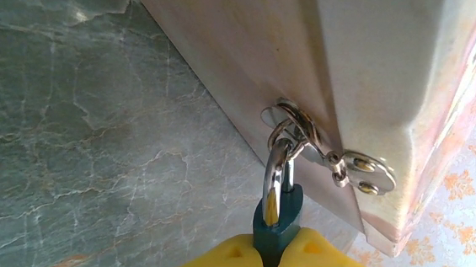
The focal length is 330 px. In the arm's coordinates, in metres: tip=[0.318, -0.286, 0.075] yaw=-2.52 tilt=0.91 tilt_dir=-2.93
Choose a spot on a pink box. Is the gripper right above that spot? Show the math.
Pink box: pixel (379, 29)
Where the gripper would land: (142, 151)
Offset right in the picture ≈ 0.011 m
Offset up in the picture ≈ 0.067 m
Picture right, in the arm's axes = (cos(yaw), sin(yaw)) = (cos(-2.52), sin(-2.52)) = (-0.813, -0.582)
Picture up, in the arm's axes = (-sin(yaw), cos(yaw)) = (0.582, -0.813)
Move = offset right × picture right + offset up × picture up = 0.011 × (-0.813, -0.582) + 0.067 × (0.582, -0.813) = (0.030, -0.061) m
Target = tip + move = (0.318, -0.286) + (0.030, -0.061) = (0.348, -0.347) m
Length of the move = √(0.030² + (-0.061)²) = 0.068 m
Lined up (within 0.02 m)? 0.068 ≥ 0.02, so no
